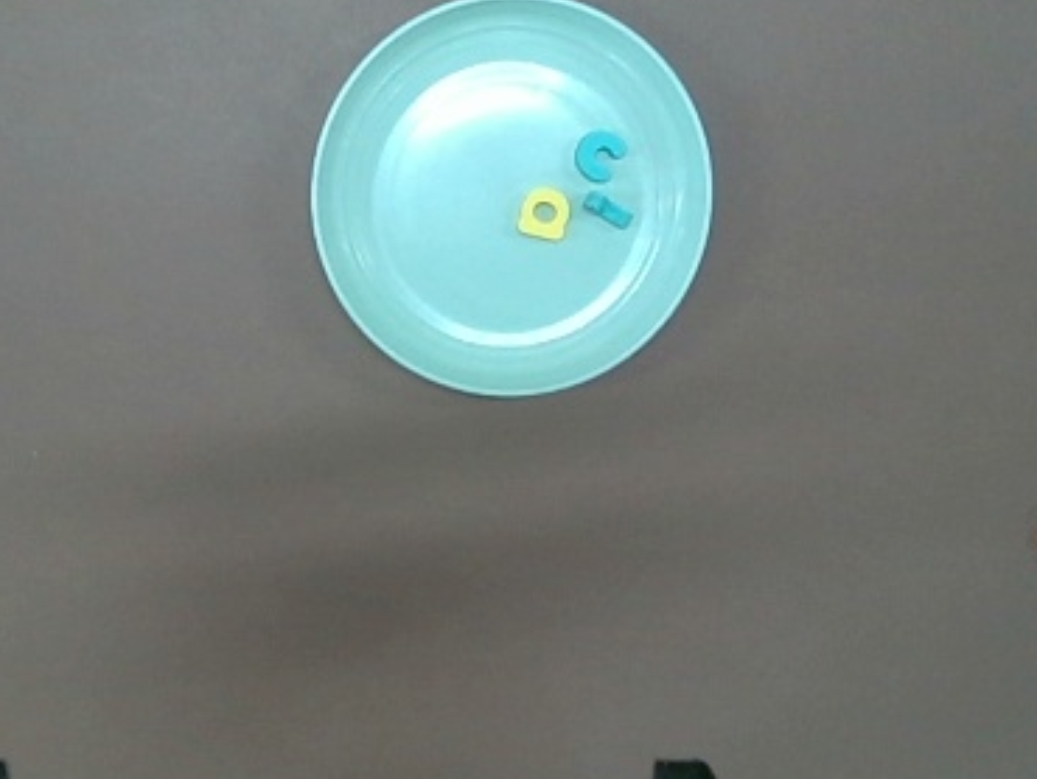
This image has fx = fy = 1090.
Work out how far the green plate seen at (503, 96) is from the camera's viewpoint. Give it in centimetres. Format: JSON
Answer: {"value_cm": 54.4}
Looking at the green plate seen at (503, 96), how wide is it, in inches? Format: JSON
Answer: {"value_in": 7.7}
